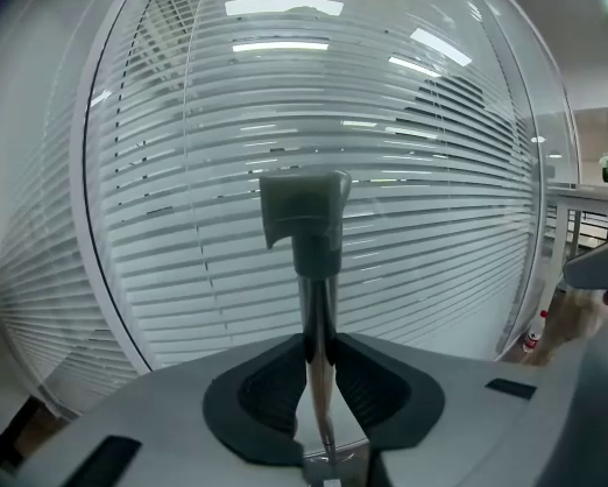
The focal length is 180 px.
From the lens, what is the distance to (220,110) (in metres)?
0.168

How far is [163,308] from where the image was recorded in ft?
0.646

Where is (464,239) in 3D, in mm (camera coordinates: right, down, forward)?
(305, -10, 258)

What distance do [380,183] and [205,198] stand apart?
0.214 metres

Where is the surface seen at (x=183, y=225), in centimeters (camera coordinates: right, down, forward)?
(-14.0, -2.1, 18.6)

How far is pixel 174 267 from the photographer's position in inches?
7.54

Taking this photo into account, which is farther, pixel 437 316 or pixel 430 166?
pixel 437 316

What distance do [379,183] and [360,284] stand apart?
0.467 ft

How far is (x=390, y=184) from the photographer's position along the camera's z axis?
0.214m

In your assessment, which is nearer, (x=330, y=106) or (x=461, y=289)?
(x=330, y=106)

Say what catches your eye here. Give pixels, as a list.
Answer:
- dustpan handle (308, 224)

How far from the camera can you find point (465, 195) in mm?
239

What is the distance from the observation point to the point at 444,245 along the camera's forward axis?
0.251 metres

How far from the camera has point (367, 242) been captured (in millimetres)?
226

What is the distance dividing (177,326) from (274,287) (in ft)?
0.496

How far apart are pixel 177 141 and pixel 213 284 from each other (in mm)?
175

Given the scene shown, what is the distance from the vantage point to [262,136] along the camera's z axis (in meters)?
0.182

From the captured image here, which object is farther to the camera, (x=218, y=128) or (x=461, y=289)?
(x=461, y=289)
